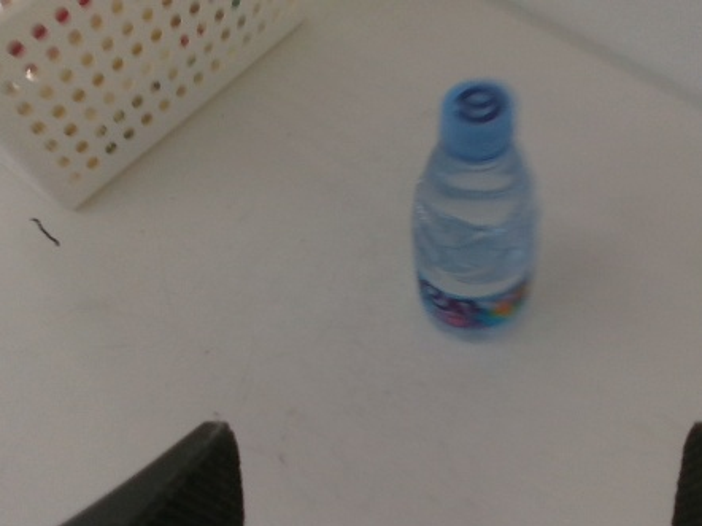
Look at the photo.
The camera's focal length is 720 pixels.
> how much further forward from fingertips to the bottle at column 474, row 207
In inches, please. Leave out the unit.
7.9
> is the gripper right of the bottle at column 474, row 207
No
